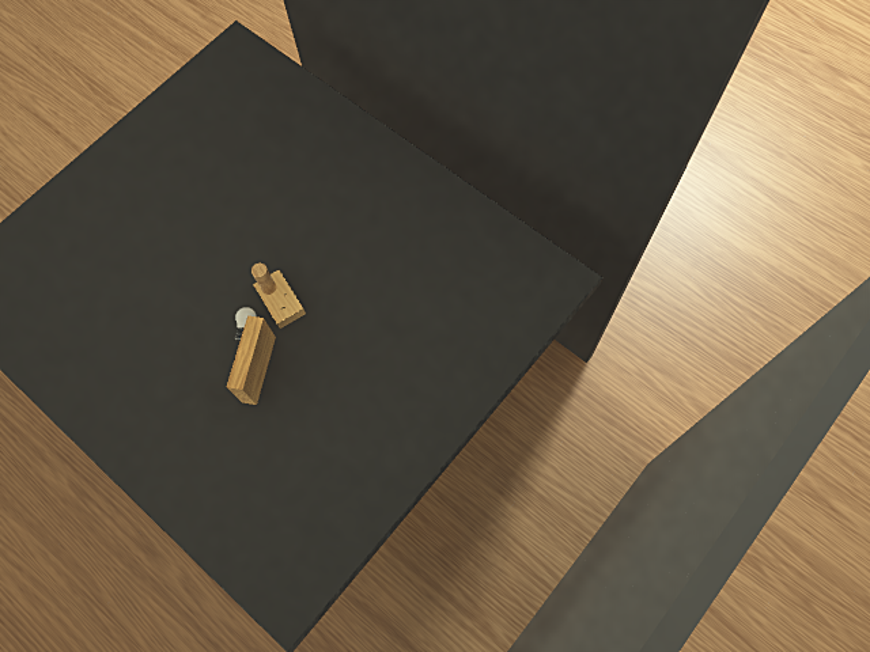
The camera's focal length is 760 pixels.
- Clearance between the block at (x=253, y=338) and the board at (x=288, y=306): 13 millimetres
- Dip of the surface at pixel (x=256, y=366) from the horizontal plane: 89 deg
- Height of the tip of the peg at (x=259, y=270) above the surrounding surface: 56 millimetres
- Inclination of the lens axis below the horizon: 69 deg
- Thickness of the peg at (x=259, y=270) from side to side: 20 millimetres
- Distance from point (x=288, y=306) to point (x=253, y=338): 89 millimetres
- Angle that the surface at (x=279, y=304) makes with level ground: 2 deg
